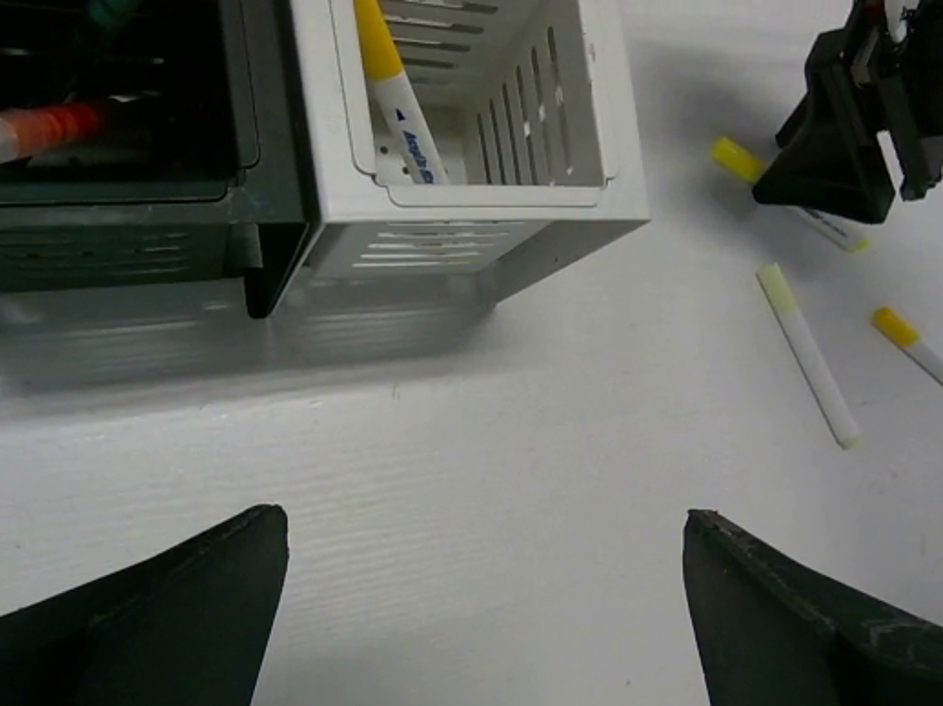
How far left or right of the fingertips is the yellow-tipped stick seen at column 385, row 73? The sideways correction needed to align the end effector with the yellow-tipped stick seen at column 385, row 73 is 1.4 in to the left.
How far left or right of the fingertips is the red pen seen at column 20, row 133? The sideways correction needed to align the end effector with the red pen seen at column 20, row 133 is 4.6 in to the left.
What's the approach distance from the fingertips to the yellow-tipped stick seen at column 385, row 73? Only counting the approach direction, the yellow-tipped stick seen at column 385, row 73 is forward of the fingertip plane by 6.3 in.
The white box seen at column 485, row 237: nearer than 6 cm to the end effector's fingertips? No.
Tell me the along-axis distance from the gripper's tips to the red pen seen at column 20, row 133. The approach-axis offset between the TCP and the red pen seen at column 20, row 133 is 3.5 in.
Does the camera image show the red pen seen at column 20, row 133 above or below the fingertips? In the camera image, the red pen seen at column 20, row 133 is above the fingertips.
